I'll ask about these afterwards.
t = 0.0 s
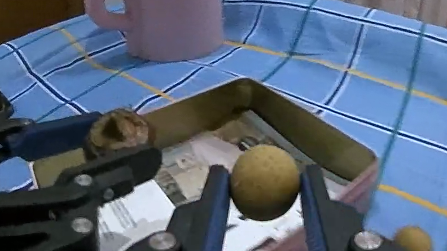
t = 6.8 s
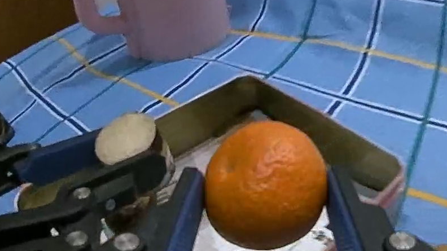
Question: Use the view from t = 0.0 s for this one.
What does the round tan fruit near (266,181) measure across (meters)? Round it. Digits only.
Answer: 0.02

